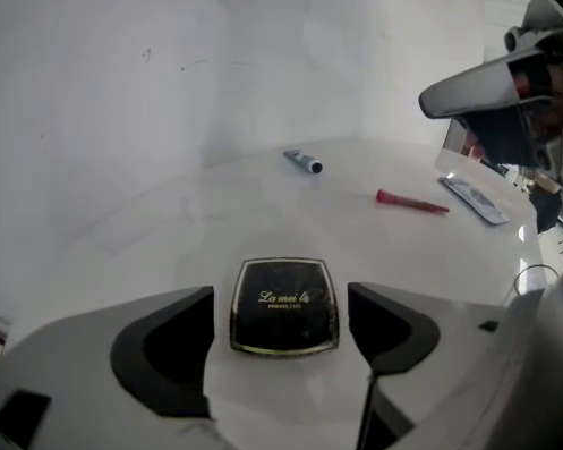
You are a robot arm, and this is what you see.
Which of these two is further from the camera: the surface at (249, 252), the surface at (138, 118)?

The surface at (138, 118).

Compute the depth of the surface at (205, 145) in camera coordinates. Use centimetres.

27.2 cm.

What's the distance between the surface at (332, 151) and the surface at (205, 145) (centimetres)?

25.7 cm.

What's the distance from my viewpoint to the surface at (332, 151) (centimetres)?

33.6 cm.

